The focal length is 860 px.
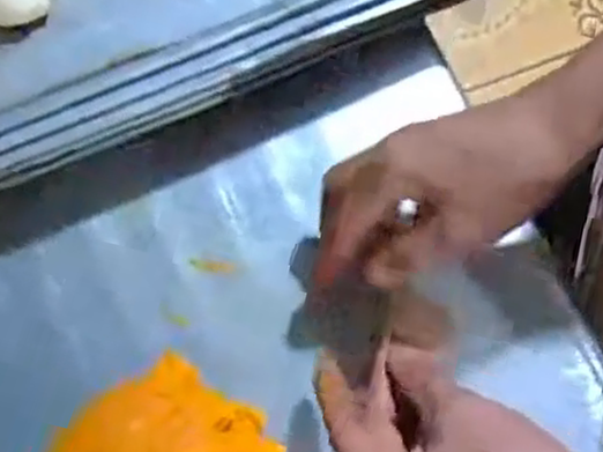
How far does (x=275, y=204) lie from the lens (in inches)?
21.28

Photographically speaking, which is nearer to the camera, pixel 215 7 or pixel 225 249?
pixel 215 7

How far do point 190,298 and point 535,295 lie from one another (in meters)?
0.22

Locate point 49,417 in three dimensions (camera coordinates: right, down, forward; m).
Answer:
(-0.153, 0.116, 0.544)

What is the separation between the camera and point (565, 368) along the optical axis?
52.4 cm

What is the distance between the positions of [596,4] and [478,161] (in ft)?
3.66

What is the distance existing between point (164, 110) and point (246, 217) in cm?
8.9

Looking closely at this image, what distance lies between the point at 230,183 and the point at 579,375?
0.793ft

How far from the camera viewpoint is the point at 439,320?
0.47 meters

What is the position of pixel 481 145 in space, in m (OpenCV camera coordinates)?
(0.088, -0.040, 0.417)

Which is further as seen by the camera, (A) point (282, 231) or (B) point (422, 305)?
(A) point (282, 231)

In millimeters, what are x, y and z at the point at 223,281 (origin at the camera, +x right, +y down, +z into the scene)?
(-50, 35, 558)

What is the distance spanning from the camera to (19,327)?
546mm

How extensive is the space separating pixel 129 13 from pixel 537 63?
1.04 metres

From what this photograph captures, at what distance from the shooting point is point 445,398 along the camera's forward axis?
446 millimetres

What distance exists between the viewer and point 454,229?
41.3 centimetres

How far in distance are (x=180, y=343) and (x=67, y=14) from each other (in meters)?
0.22

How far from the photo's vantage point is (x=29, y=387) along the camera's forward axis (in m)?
0.55

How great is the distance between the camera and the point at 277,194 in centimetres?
54.0

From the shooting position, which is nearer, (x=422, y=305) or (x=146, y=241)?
(x=422, y=305)

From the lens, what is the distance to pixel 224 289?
55.9 cm
